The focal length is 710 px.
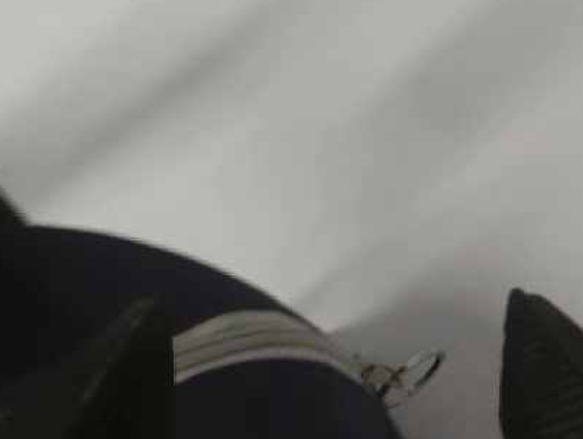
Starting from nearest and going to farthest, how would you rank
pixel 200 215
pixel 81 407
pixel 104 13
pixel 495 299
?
pixel 81 407 < pixel 495 299 < pixel 200 215 < pixel 104 13

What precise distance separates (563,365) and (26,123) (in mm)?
501

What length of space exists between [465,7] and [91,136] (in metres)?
0.261

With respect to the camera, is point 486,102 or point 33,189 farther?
point 33,189

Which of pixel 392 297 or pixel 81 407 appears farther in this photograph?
pixel 392 297

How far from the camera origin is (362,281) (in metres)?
0.355

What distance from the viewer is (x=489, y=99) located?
37.1 cm

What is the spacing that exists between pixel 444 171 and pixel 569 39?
97mm

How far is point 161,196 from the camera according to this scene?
44.1 centimetres

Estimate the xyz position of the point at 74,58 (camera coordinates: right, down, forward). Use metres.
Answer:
(-0.162, -0.121, 0.543)

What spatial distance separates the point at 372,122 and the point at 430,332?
0.425 feet

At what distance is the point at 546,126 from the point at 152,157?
0.798 feet

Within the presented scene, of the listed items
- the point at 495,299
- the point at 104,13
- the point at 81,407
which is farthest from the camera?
the point at 104,13

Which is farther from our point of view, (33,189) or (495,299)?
(33,189)

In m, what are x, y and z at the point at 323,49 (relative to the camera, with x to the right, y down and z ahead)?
(0.020, -0.106, 0.440)

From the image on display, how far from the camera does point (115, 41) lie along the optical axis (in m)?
0.531

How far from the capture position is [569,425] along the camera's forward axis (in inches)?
3.53

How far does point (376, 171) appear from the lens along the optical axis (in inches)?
15.01

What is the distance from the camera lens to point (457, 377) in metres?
0.313

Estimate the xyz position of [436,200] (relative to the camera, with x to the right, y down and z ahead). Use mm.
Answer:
(74, -10, 357)

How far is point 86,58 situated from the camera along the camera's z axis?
537 millimetres

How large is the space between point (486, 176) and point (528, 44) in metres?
0.083

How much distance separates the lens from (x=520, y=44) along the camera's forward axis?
1.240 feet
